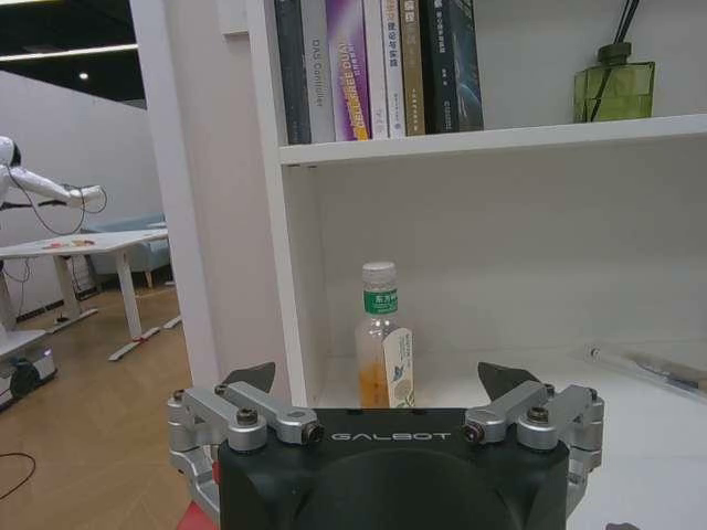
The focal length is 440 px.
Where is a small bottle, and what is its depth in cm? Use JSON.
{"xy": [383, 342], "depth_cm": 50.7}
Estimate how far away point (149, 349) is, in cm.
295.3
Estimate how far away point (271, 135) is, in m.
0.454
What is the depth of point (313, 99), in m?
0.520
